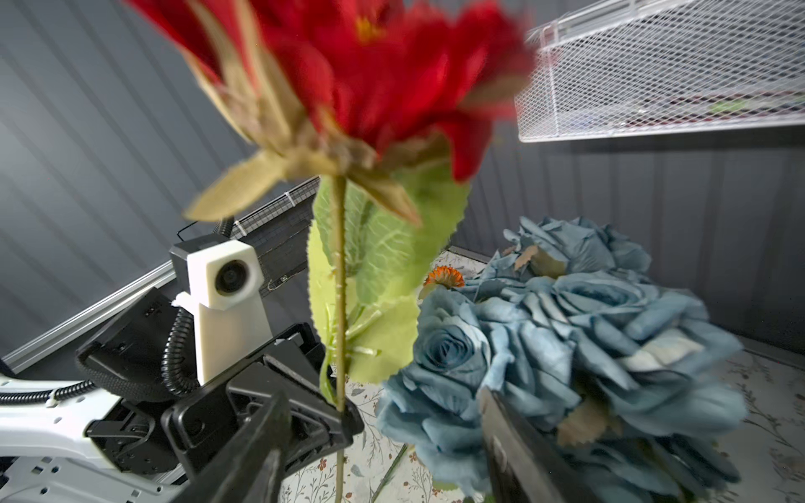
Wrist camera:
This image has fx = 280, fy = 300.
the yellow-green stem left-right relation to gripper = Left.
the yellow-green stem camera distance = 12.8 centimeters.
